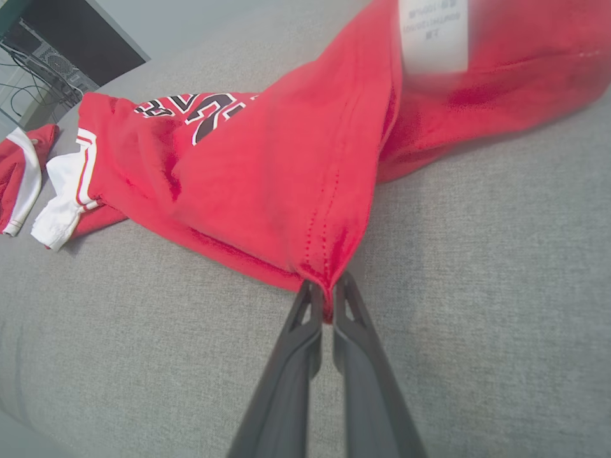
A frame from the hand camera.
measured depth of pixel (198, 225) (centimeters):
17
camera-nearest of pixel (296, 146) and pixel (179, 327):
pixel (296, 146)
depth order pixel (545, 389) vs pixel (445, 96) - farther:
pixel (445, 96)
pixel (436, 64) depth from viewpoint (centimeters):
13
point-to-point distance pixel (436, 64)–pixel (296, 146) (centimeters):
7
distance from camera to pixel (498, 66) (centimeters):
12
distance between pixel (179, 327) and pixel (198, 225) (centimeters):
7
